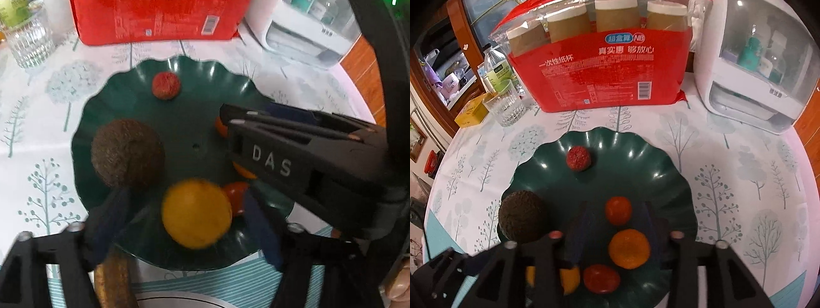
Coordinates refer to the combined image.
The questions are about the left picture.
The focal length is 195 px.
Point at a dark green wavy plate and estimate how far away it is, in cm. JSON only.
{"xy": [191, 120], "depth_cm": 21.9}
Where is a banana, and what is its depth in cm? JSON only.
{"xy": [118, 294], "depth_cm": 10.7}
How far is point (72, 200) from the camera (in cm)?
16.2
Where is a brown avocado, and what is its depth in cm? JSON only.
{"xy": [128, 152], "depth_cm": 13.5}
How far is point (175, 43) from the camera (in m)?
0.299
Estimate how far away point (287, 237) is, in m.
0.066
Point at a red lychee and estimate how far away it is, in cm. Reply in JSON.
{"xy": [166, 84], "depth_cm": 21.1}
